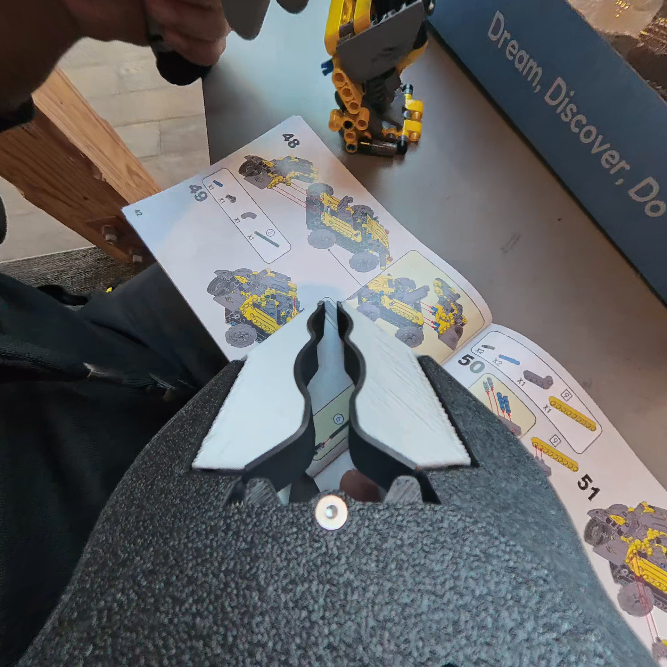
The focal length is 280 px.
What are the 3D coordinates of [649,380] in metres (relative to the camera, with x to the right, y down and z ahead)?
(0.170, 0.025, 0.151)

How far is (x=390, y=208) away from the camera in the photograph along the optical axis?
0.175 metres

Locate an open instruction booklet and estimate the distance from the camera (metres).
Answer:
(288, 202), 0.174 metres

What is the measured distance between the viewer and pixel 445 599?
1.64 inches

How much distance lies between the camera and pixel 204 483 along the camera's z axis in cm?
6.0

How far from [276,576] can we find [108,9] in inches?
11.09

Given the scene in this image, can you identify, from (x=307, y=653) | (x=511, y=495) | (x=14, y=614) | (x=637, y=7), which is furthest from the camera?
(x=637, y=7)

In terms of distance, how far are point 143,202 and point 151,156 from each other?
1.140 m

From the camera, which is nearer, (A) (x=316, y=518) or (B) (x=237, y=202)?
(A) (x=316, y=518)

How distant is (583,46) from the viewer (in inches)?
5.45

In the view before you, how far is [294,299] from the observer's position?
15.8 cm

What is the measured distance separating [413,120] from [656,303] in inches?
7.12

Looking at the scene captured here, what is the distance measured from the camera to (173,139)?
1026 millimetres

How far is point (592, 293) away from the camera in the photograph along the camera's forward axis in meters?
0.162

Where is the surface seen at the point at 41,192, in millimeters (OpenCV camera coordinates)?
(-645, -311, 619)

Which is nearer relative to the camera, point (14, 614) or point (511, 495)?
point (511, 495)

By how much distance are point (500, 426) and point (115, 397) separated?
0.549 feet

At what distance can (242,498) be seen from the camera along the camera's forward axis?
0.060 m
